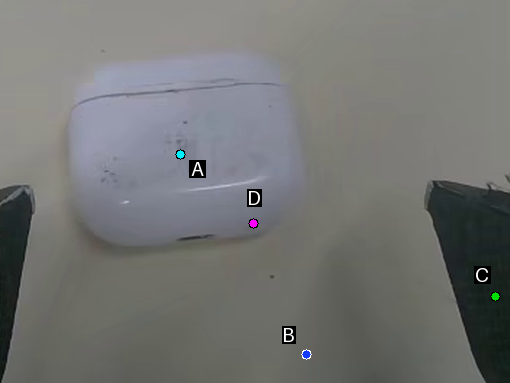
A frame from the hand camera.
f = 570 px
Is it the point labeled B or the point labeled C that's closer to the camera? the point labeled C
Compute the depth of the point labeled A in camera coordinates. 4.1 inches
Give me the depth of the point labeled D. 4.3 inches
